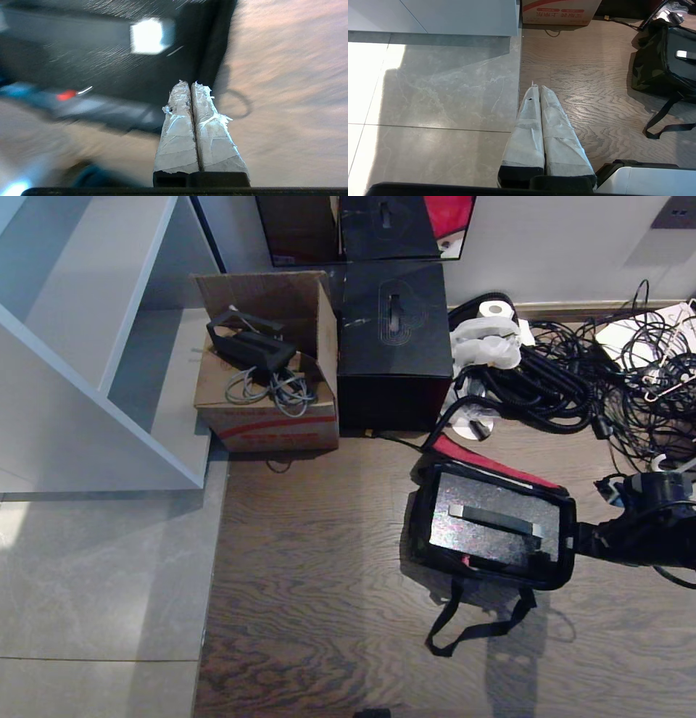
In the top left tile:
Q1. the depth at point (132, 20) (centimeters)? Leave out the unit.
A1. 29.5

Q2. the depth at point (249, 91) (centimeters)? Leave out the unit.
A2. 32.9

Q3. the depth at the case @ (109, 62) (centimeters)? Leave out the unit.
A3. 35.5

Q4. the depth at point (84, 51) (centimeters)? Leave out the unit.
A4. 35.0

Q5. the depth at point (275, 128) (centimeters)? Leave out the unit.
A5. 36.2

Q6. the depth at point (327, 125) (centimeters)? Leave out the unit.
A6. 33.4

